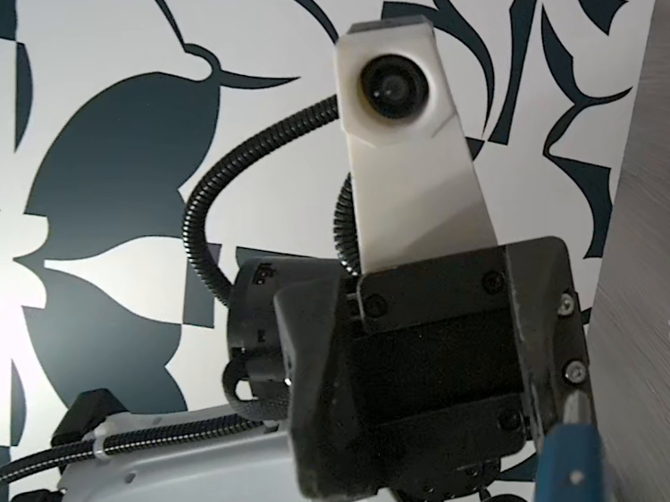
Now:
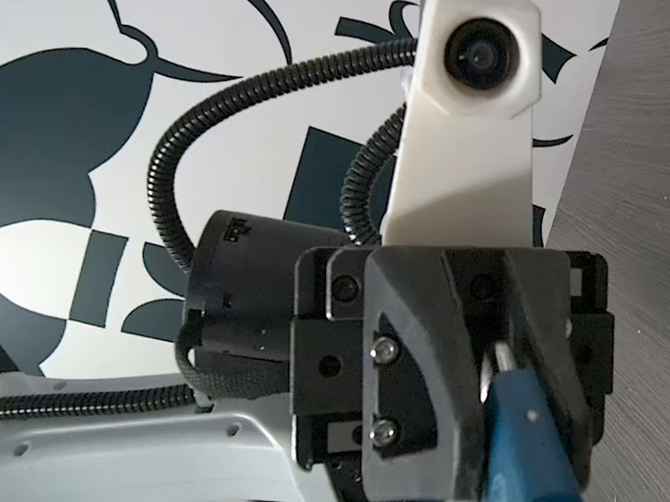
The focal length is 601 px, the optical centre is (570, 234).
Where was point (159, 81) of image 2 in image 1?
[225, 93]
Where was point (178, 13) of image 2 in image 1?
[233, 24]
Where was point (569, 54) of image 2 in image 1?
[620, 2]
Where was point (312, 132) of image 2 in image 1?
hidden
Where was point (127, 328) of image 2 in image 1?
hidden
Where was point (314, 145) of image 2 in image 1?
hidden
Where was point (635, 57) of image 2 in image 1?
out of view
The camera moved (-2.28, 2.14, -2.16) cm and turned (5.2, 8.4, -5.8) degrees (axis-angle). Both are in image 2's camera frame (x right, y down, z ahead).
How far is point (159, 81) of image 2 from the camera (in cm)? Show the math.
Match in image 1: (225, 93)
Lens distortion: small, but non-square pixels can throw off triangulation
Depth by eye ≈ 62.4 cm
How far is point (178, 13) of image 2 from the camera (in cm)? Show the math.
Match in image 1: (233, 24)
Lens distortion: small, but non-square pixels can throw off triangulation
Depth by eye ≈ 62.1 cm
